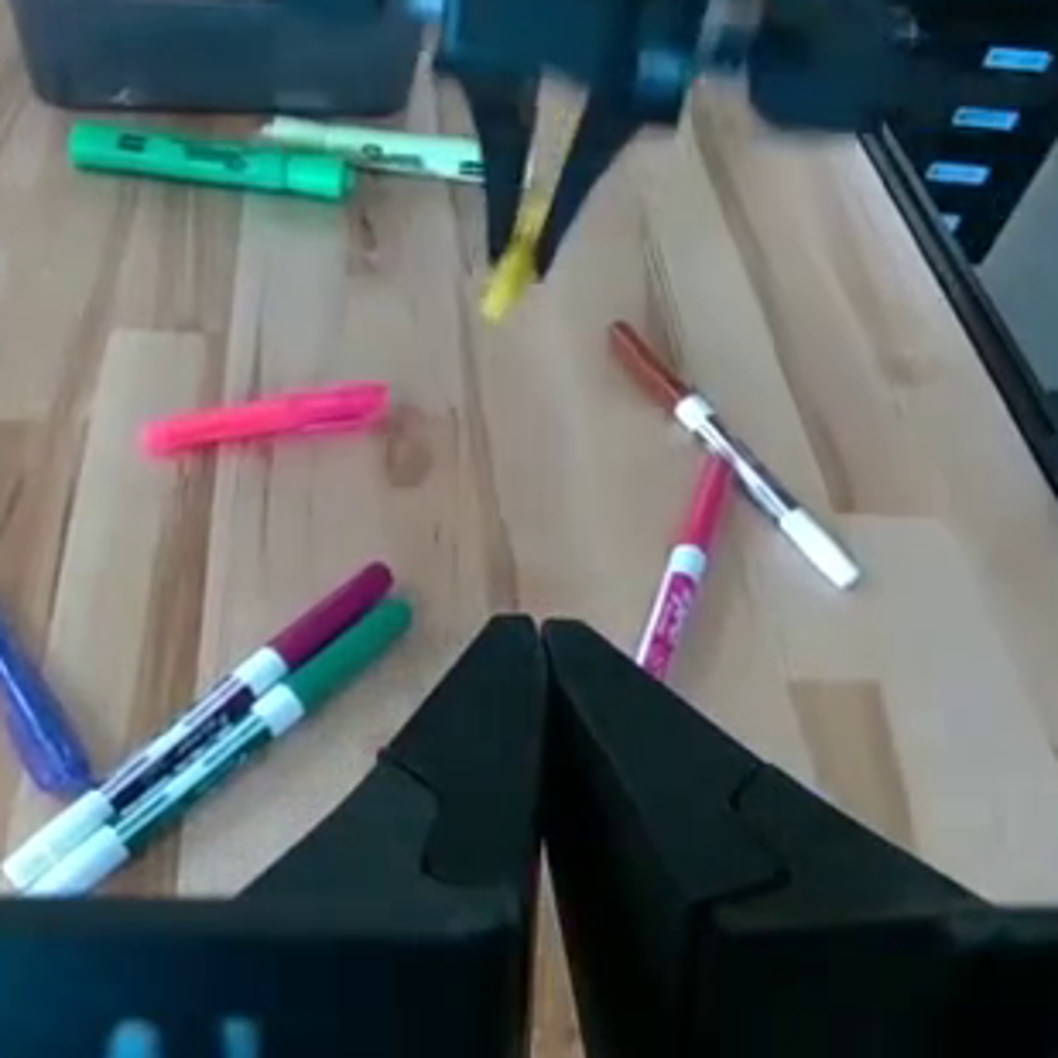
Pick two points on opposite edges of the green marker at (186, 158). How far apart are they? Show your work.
Real size ≈ 12.0 cm
Opposite edges: (69, 143), (351, 179)
Apparent size = √((351 − 69)² + (179 − 143)²) = 284 px
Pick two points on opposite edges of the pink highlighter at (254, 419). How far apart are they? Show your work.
Real size ≈ 8.6 cm
Opposite edges: (141, 436), (388, 401)
Apparent size = √((388 − 141)² + (436 − 401)²) = 249 px
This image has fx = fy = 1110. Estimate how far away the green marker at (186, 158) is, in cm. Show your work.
Depth = focal length × real size / apparent size = 1110 × 12.0 / 284 = 46.9 cm
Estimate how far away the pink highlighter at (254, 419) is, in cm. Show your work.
Depth = focal length × real size / apparent size = 1110 × 8.6 / 249 = 38.3 cm
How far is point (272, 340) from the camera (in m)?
0.421
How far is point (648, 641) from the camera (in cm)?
34.5
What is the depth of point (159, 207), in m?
0.467
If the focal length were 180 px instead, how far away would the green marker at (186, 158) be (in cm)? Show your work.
Depth = focal length × real size / apparent size = 180 × 12.0 / 284 = 7.6 cm
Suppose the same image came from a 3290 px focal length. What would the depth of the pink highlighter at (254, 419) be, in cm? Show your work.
Depth = focal length × real size / apparent size = 3290 × 8.6 / 249 = 113.6 cm
